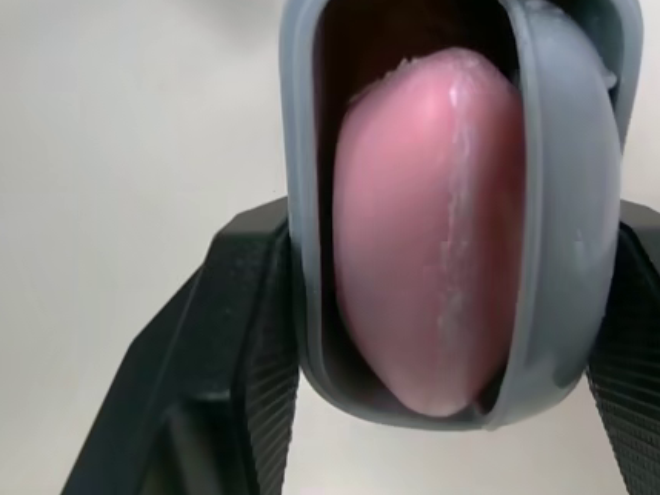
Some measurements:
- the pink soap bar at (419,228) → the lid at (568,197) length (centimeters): 1.5
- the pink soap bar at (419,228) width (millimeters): 20
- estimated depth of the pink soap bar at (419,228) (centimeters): 6.0
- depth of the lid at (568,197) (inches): 2.3
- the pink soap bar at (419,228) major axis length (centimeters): 3.9
